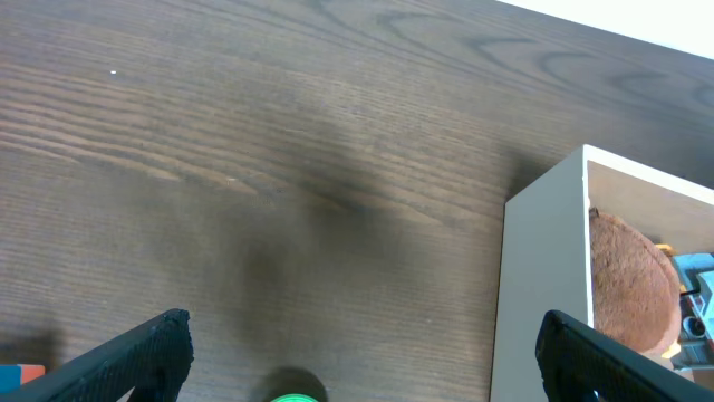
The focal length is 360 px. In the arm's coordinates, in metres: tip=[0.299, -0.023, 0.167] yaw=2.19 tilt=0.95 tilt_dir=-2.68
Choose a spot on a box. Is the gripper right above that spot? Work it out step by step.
Box: pixel (661, 202)
Going straight down, the gripper lands at: (301, 366)
Gap right in the image ~ 0.265 m
Gap up in the image ~ 0.118 m
Image right, in the arm's axes = (cos(yaw), sin(yaw)) = (cos(2.19), sin(2.19)) = (-0.580, 0.814)
Image up, in the arm's axes = (-sin(yaw), cos(yaw)) = (-0.814, -0.580)
Move = gap right * image right + gap up * image up = 0.265 * (-0.580, 0.814) + 0.118 * (-0.814, -0.580) = (-0.250, 0.147) m
New position = tip + move = (0.299, -0.023) + (-0.250, 0.147) = (0.049, 0.124) m
Length of the move = sqrt((-0.250)**2 + 0.147**2) = 0.290 m
Lined up (within 0.02 m)? 0.290 >= 0.02, so no
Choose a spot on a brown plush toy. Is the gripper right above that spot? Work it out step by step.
Brown plush toy: pixel (636, 280)
Going straight down, the gripper lands at: (301, 366)
Gap right in the image ~ 0.214 m
Gap up in the image ~ 0.052 m
Image right, in the arm's axes = (cos(yaw), sin(yaw)) = (cos(2.19), sin(2.19)) = (-0.580, 0.814)
Image up, in the arm's axes = (-sin(yaw), cos(yaw)) = (-0.814, -0.580)
Move = gap right * image right + gap up * image up = 0.214 * (-0.580, 0.814) + 0.052 * (-0.814, -0.580) = (-0.166, 0.144) m
New position = tip + move = (0.299, -0.023) + (-0.166, 0.144) = (0.133, 0.121) m
Length of the move = sqrt((-0.166)**2 + 0.144**2) = 0.220 m
Lined up (within 0.02 m)? 0.220 >= 0.02, so no
